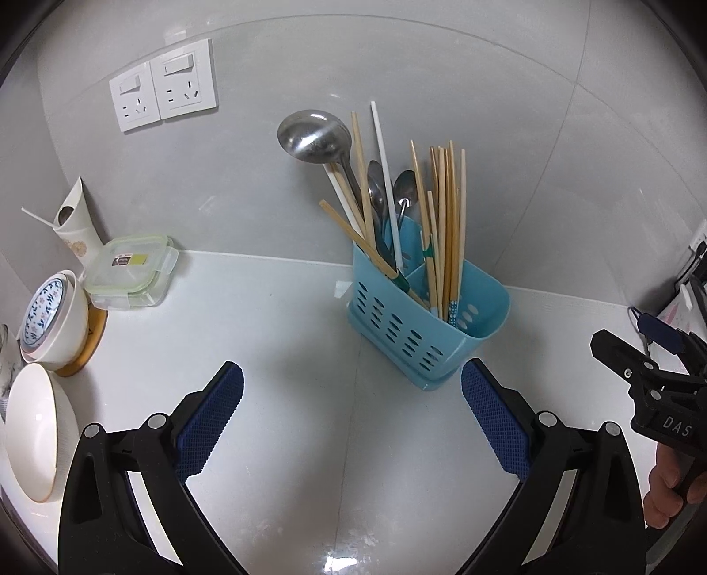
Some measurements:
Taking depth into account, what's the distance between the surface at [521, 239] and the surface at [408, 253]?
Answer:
18.5 cm
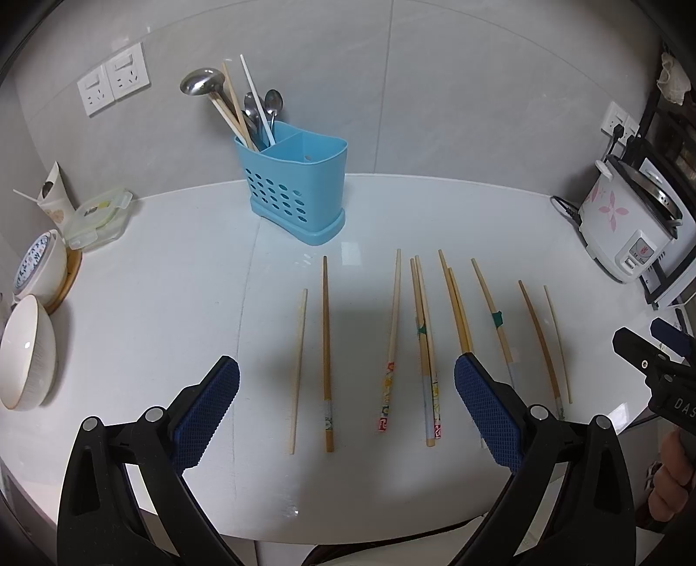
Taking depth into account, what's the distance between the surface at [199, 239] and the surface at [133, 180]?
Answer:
26.9 cm
